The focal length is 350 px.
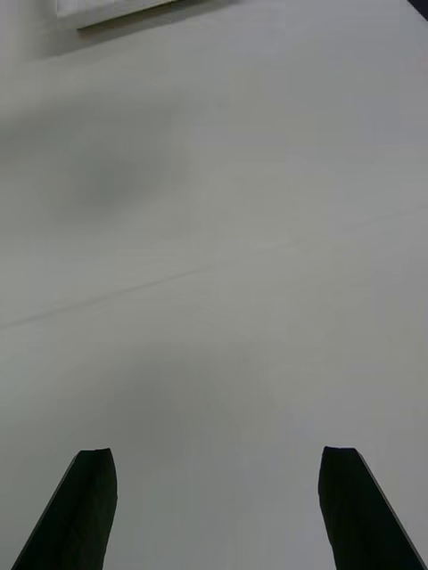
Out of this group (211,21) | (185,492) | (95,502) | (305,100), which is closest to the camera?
(95,502)

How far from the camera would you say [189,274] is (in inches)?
14.11

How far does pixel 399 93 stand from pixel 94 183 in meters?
0.395

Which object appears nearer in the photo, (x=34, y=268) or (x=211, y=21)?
(x=34, y=268)

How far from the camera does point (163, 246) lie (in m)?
0.376

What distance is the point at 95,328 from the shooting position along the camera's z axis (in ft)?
1.131

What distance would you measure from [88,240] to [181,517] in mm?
283

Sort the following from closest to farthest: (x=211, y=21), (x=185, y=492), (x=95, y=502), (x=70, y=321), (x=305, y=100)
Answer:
(x=95, y=502)
(x=185, y=492)
(x=70, y=321)
(x=305, y=100)
(x=211, y=21)

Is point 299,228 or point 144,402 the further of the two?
point 299,228

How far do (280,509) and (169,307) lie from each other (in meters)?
0.194

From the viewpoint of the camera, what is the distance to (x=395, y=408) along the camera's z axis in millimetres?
284

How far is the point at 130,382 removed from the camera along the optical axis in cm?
31.8

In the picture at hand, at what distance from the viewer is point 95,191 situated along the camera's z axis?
0.421 meters

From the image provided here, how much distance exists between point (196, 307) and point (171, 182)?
0.164 m

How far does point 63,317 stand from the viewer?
354 mm

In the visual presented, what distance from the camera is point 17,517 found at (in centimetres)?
28.2

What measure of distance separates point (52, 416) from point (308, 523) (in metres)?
0.230

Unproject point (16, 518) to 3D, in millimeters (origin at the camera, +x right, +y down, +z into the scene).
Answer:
(-157, 189, 281)

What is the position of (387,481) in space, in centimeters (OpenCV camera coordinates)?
(13.5, 14.9, 26.4)

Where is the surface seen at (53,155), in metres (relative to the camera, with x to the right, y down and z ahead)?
(-0.205, -0.172, 0.457)

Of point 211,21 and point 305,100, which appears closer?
point 305,100

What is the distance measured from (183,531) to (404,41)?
63.1cm

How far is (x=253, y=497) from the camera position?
10.59 inches
